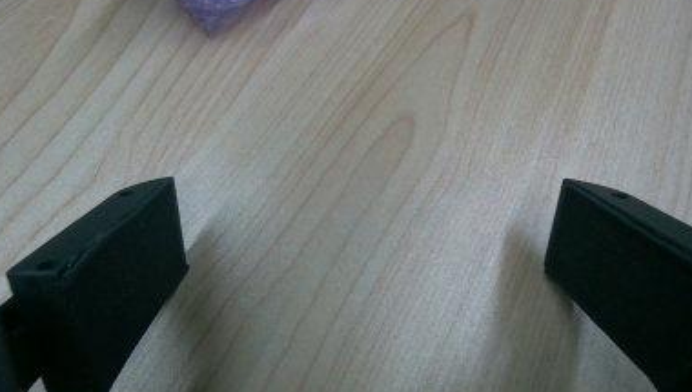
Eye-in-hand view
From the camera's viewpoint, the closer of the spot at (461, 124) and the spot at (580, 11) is the spot at (461, 124).
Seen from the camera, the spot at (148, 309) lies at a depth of 72 mm.
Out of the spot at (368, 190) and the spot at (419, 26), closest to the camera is the spot at (368, 190).
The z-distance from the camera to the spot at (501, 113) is 118 mm.
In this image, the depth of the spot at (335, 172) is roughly 108 mm.
